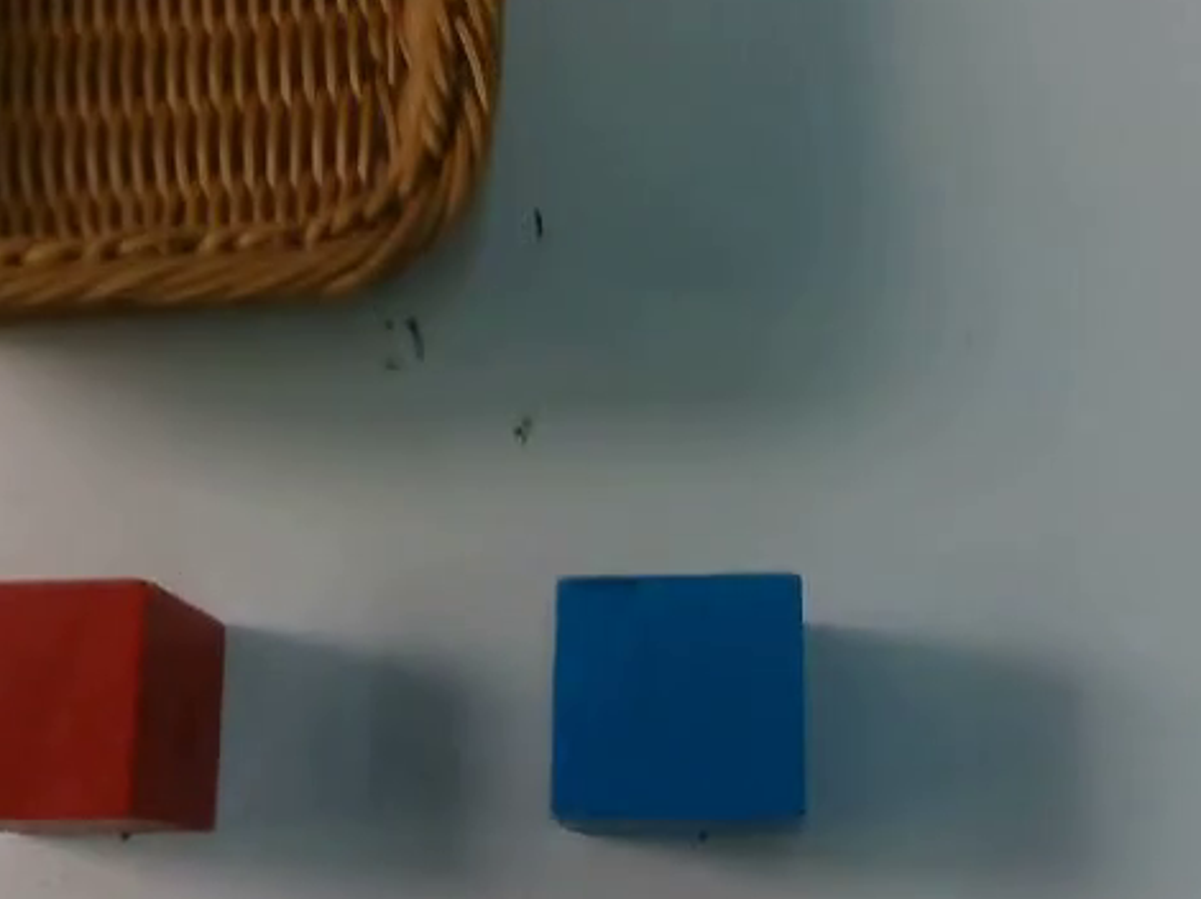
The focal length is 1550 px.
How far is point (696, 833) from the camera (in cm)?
34.6
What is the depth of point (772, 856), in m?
0.346
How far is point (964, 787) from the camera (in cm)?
34.6
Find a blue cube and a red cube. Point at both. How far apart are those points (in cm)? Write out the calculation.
Blue cube: at (675, 698), depth ≈ 30.3 cm
Red cube: at (57, 703), depth ≈ 31.4 cm
Offset across the image ≈ 12.3 cm
Depth offset = 31.4 − 30.3 = 1.1 cm
Distance = √(offset across the image² + depth offset²) = √(12.3² + 1.1²) = 12.3 cm
